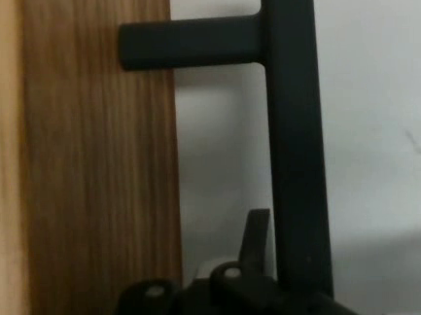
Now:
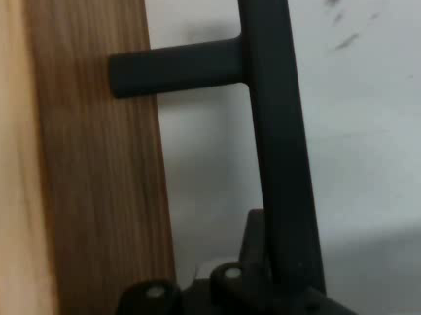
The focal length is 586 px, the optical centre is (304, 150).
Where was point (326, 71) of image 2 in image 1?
out of view
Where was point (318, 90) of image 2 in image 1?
out of view
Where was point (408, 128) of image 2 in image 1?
out of view
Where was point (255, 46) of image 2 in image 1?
moved
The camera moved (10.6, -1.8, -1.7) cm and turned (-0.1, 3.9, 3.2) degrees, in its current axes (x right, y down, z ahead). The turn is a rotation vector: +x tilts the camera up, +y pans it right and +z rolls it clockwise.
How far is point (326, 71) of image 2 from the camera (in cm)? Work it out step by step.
Match in image 1: out of view, so can't triangulate
Estimated depth ≈ 22.5 cm
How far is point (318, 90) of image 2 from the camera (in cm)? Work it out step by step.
Match in image 1: out of view, so can't triangulate
Estimated depth ≈ 22.4 cm
